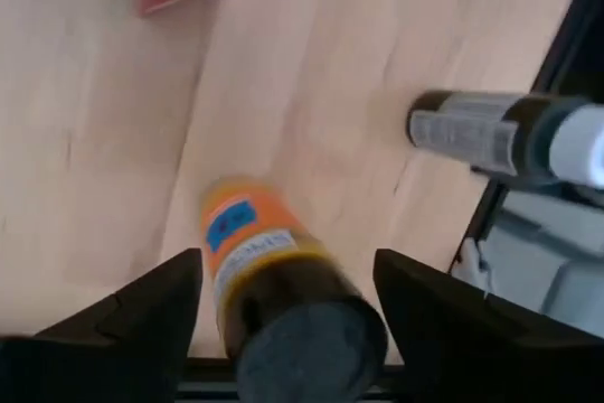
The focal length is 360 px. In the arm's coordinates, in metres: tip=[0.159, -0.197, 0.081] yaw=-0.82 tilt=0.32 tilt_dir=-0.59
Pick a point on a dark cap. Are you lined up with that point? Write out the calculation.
Dark cap: at (309, 349)
Where the gripper would land: (291, 268)
Offset right in the image ≈ -0.001 m
Offset up in the image ≈ -0.018 m
Image right, in the arm's axes = (cos(yaw), sin(yaw)) = (cos(-0.82), sin(-0.82)) = (0.682, -0.731)
Image up, in the arm's axes = (-sin(yaw), cos(yaw)) = (0.731, 0.682)
Move = offset right * image right + offset up * image up = -0.001 * (0.682, -0.731) + (-0.018) * (0.731, 0.682) = (-0.014, -0.012) m
Goal = tip + move = (0.159, -0.197) + (-0.014, -0.012) = (0.145, -0.209) m
Distance to move = sqrt((-0.014)^2 + (-0.012)^2) = 0.018 m
Lined up (within 0.02 m)? 0.018 < 0.02, so yes
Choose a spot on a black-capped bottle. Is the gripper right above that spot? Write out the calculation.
Black-capped bottle: at (502, 133)
Where the gripper would land: (291, 268)
Offset right in the image ≈ 0.101 m
Offset up in the image ≈ 0.035 m
Image right, in the arm's axes = (cos(yaw), sin(yaw)) = (cos(-0.82), sin(-0.82)) = (0.682, -0.731)
Image up, in the arm's axes = (-sin(yaw), cos(yaw)) = (0.731, 0.682)
Move = offset right * image right + offset up * image up = 0.101 * (0.682, -0.731) + 0.035 * (0.731, 0.682) = (0.094, -0.050) m
Goal = tip + move = (0.159, -0.197) + (0.094, -0.050) = (0.253, -0.247) m
Distance to move = sqrt(0.094^2 + (-0.050)^2) = 0.106 m
Lined up (within 0.02 m)? 0.106 >= 0.02, so no
